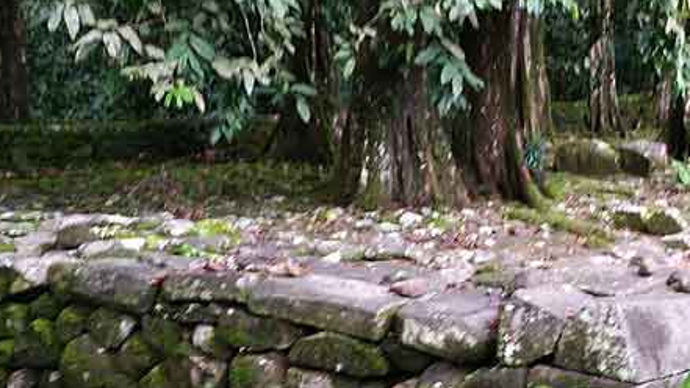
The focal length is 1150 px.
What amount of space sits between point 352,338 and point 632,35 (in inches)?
174

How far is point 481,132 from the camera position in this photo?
6.93m

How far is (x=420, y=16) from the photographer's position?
18.4ft

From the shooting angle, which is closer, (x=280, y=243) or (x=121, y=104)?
(x=280, y=243)

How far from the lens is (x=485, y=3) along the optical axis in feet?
17.9

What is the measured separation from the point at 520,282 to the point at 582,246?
259cm

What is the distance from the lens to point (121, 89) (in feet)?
37.0

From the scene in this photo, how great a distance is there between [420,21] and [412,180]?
111cm

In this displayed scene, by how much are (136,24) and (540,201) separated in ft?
8.89

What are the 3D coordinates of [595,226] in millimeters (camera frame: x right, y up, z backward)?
(1387, -179, -6293)

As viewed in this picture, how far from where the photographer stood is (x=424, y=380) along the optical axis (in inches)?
121

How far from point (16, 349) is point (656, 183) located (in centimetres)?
527

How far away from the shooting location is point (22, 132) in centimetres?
1072

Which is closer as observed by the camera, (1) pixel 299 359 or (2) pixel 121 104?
(1) pixel 299 359

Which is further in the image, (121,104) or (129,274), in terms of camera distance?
(121,104)

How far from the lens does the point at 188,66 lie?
209 inches

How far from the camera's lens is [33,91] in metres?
14.3

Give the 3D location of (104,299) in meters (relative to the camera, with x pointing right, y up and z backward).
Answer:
(-0.77, -0.34, -3.87)

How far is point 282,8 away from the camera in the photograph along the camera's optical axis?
17.2ft

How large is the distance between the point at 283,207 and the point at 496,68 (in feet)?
5.05

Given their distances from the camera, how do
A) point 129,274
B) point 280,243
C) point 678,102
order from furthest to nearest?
1. point 678,102
2. point 280,243
3. point 129,274

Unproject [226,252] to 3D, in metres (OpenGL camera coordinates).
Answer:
(-0.40, -0.20, -4.08)

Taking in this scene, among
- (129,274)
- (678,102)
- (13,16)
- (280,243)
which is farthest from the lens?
(13,16)
